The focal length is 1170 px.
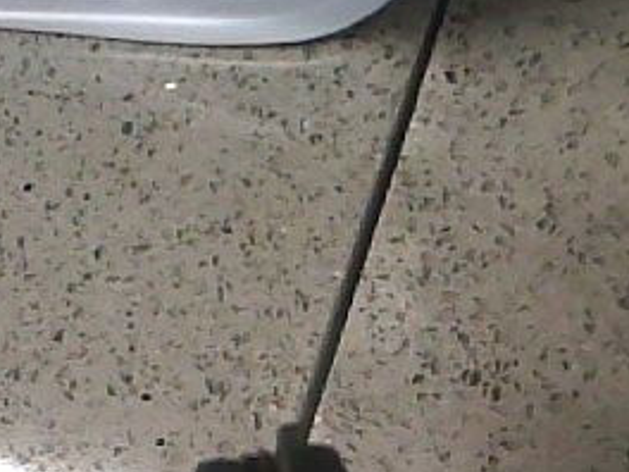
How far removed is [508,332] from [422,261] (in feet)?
0.08

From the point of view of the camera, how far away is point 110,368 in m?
0.27

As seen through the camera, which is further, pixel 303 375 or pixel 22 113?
pixel 22 113

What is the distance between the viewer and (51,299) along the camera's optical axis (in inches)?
10.80

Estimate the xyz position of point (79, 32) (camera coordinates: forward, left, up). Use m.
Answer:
(0.285, 0.058, 0.050)

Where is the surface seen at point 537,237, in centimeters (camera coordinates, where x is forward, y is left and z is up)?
(25.3, -4.7, 0.0)

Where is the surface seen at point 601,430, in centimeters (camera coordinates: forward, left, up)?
(24.1, -5.8, -3.9)

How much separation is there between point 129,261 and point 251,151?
3.8 cm

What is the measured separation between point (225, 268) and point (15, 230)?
0.180 feet

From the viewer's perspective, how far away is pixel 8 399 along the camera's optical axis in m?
0.27

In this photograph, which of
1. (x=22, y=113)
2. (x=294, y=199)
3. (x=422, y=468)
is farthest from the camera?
(x=22, y=113)

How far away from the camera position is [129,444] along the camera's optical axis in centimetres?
26.2

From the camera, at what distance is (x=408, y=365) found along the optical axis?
0.25 m

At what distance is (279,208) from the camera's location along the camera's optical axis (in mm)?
267

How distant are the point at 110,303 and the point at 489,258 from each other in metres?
0.09

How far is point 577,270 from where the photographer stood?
0.25 m

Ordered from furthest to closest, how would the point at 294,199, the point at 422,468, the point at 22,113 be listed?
the point at 22,113 > the point at 294,199 > the point at 422,468

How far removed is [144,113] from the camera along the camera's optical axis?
0.923 feet

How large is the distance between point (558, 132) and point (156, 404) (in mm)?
107

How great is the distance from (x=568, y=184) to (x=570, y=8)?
4.1cm

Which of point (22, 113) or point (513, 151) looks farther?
point (22, 113)

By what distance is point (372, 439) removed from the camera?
250 millimetres

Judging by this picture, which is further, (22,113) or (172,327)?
(22,113)
